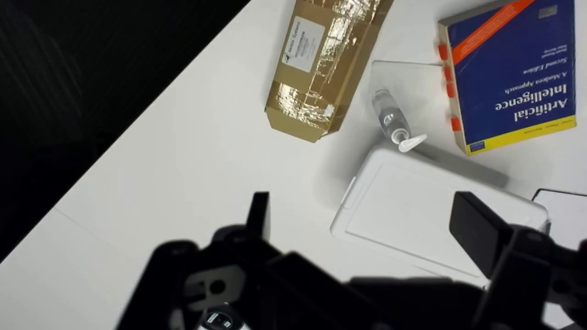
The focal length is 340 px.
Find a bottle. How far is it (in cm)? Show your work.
Location: (394, 124)
Edges: (383, 130), (402, 113)
Size in the image = √((402 − 383)² + (130 − 113)²) = 25 px
Actual size ≈ 4.0 cm
Distance from the camera = focal length × actual size / size in the image = 340 × 4.0 / 25 = 54.4 cm
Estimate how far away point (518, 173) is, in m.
0.675
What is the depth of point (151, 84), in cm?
144.3
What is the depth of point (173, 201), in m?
0.781
